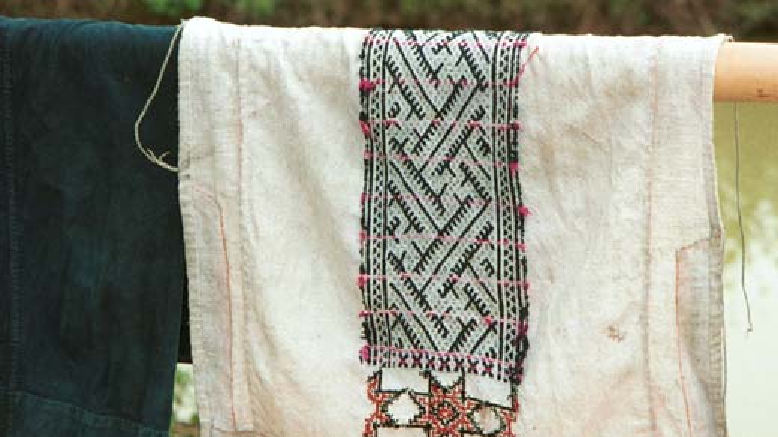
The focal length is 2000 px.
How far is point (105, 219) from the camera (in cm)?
172.4
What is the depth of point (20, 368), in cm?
176.4
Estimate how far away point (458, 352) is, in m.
1.66
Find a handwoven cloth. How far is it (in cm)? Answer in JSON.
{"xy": [458, 270], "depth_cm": 164.9}
